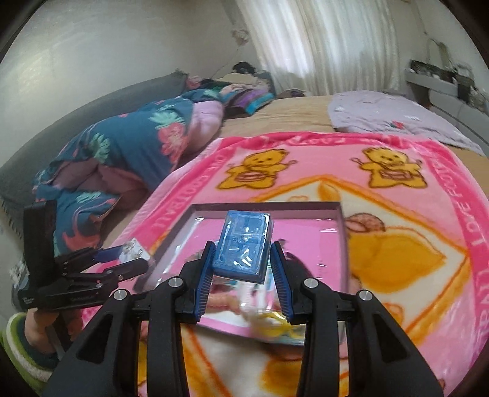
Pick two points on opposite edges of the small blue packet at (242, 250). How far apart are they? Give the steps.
True span ≈ 4.3 cm
Opposite edges: (237, 280), (249, 211)
Span in pixels = sqrt((249 - 237)^2 + (280 - 211)^2) = 70 px
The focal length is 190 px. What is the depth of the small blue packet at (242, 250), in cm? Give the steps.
Depth = focal length * true span / span in pixels = 190 * 4.3 / 70 = 11.7 cm
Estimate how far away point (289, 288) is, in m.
0.08
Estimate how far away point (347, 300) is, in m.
0.07
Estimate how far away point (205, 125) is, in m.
0.81
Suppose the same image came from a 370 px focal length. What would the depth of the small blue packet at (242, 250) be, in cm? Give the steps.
Depth = focal length * true span / span in pixels = 370 * 4.3 / 70 = 22.7 cm
